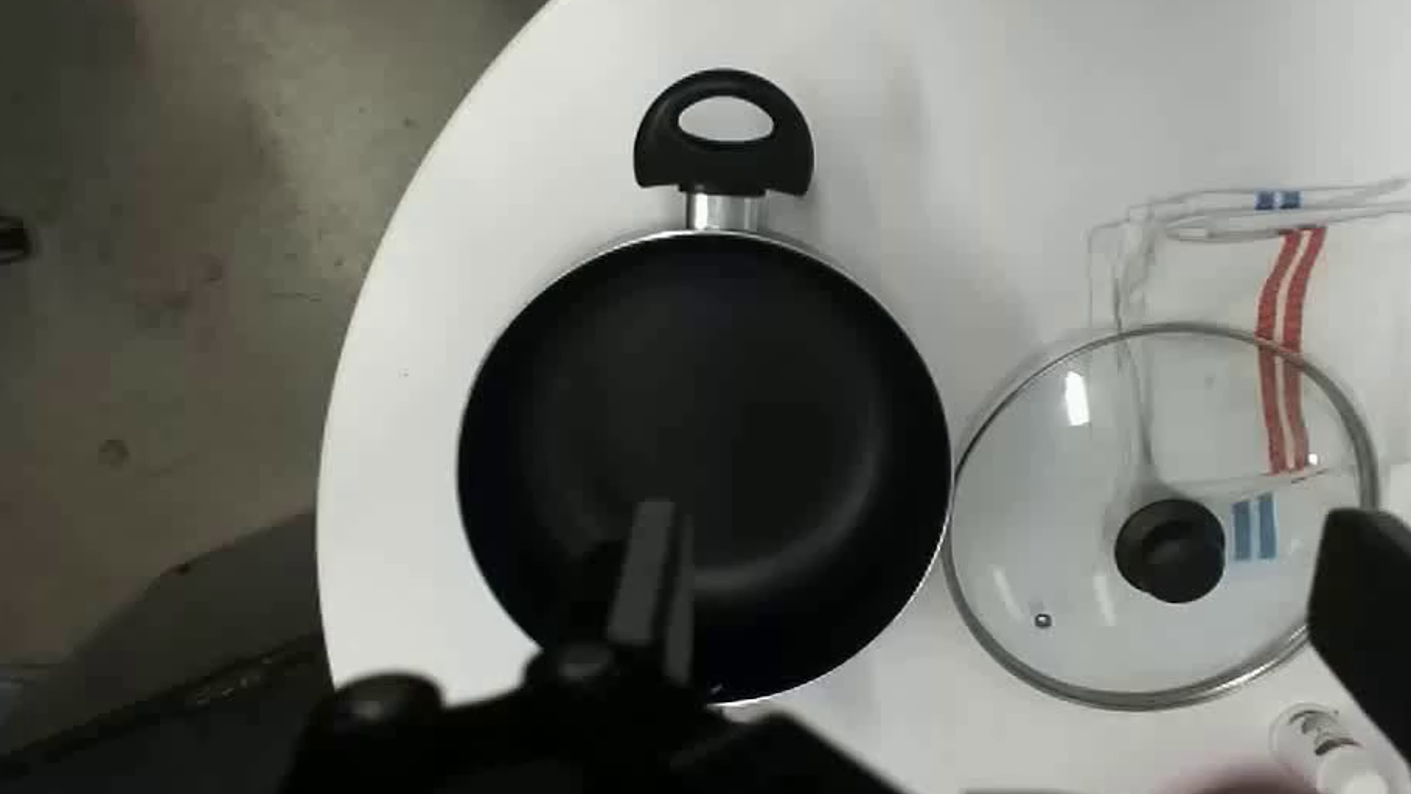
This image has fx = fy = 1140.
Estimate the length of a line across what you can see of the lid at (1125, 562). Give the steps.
True size ~ 25.2 cm
Opposite edges: (1058, 694), (1245, 332)
Size in the image = sqrt((1245 - 1058)**2 + (694 - 332)**2) = 407 px
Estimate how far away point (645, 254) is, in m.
0.587
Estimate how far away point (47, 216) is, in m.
1.412
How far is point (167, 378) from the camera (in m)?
1.464
